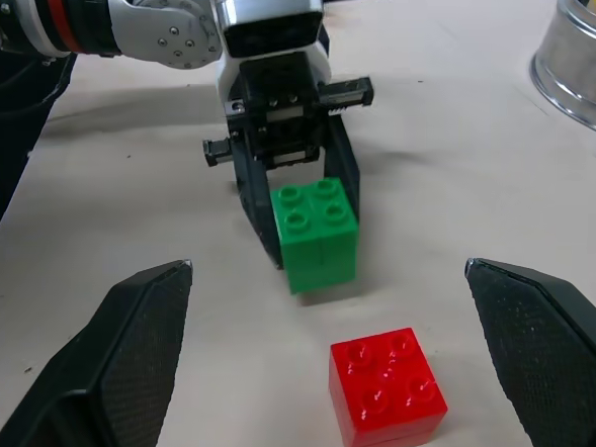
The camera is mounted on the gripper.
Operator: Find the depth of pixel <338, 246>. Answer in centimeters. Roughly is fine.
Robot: 18 cm.
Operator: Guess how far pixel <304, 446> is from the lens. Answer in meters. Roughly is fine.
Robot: 0.16 m.
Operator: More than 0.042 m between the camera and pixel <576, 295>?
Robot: Yes.
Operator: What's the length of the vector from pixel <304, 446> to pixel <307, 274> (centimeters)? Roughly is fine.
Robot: 7 cm.
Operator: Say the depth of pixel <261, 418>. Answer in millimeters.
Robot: 162 mm.
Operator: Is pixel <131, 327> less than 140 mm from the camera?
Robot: Yes.
